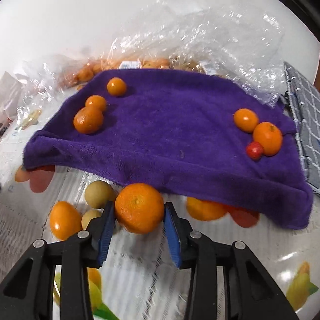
Tell me if the mandarin @ <139, 208> is wider than 6 cm. (yes/no)
No.
